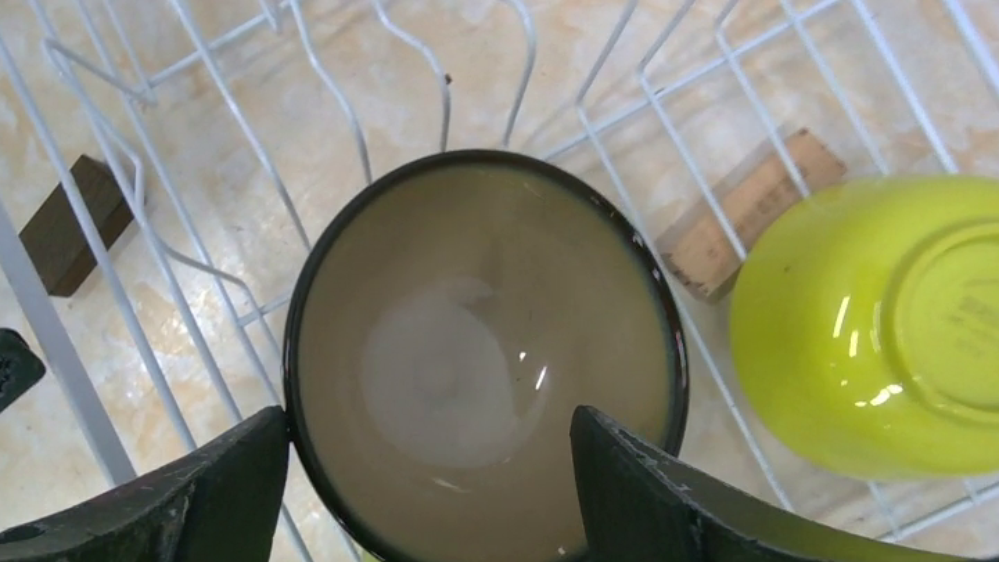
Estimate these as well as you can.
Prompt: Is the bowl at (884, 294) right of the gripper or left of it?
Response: right

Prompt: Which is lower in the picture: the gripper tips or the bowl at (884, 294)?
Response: the gripper tips

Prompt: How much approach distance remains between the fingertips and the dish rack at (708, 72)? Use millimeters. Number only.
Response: 170

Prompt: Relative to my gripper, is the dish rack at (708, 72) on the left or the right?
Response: right

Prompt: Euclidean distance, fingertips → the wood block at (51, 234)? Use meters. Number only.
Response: 0.219

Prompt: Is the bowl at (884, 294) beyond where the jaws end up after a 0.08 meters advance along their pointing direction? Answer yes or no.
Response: no

